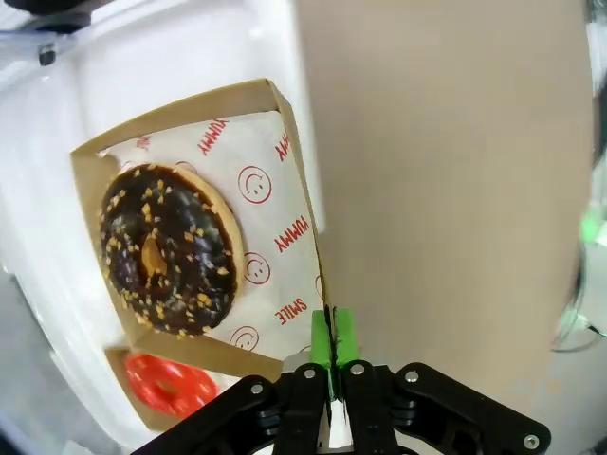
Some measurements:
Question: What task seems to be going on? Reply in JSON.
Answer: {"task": "handling a cardboard box of donuts"}

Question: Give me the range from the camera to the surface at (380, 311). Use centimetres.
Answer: The depth is 28.0cm.

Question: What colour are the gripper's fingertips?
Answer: Bright green

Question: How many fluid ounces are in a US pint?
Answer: There are 16 US fluid ounces in a US pint.

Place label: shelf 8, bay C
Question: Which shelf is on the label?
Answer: Shelf 8

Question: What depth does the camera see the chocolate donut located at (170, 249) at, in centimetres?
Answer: Estimated at 15.1cm.

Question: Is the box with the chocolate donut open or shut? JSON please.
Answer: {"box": "open"}

